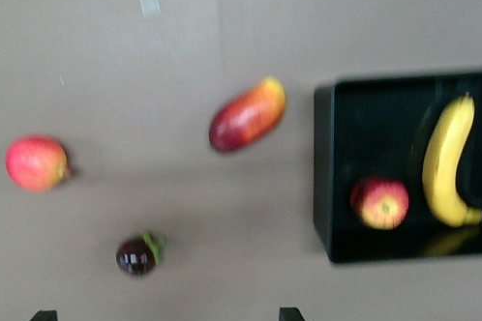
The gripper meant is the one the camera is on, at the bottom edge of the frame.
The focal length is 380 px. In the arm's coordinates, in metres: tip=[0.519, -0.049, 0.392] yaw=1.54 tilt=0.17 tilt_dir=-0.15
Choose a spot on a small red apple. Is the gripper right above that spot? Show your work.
Small red apple: pixel (379, 198)
Going straight down, the gripper lands at: (192, 149)
Error right in the image ≈ 0.252 m
Error up in the image ≈ -0.061 m
Image right, in the arm's axes = (cos(yaw), sin(yaw)) = (cos(1.54), sin(1.54)) = (0.031, 1.000)
Image up, in the arm's axes = (-sin(yaw), cos(yaw)) = (-1.000, 0.031)
Move = error right × image right + error up × image up = 0.252 × (0.031, 1.000) + (-0.061) × (-1.000, 0.031) = (0.069, 0.250) m
New position = tip + move = (0.519, -0.049) + (0.069, 0.250) = (0.588, 0.201) m
Length of the move = √(0.069² + 0.250²) = 0.259 m
Lined up (within 0.02 m)? 0.259 ≥ 0.02, so no
